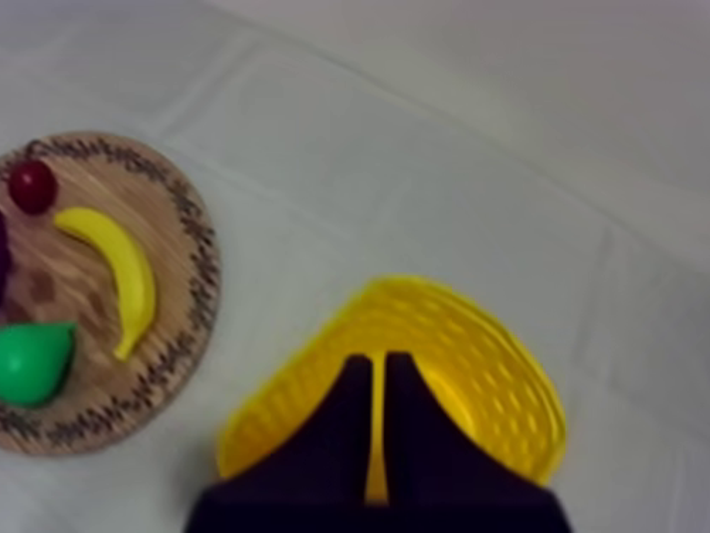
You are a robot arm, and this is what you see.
The picture puts the basket at (489, 355) at a depth of 16.0 inches.
Taking depth into account, point (133, 206) and the basket at (489, 355) are 13.1 inches apart.
The z-distance from the camera to point (201, 99) is 21.3 inches.
The distance between the lens and point (329, 362) is 15.8 inches.
Point (372, 166) sits 21.3 inches from the camera.
Seen from the camera, point (133, 206) lies further off than point (34, 323) by about 3.6 inches.
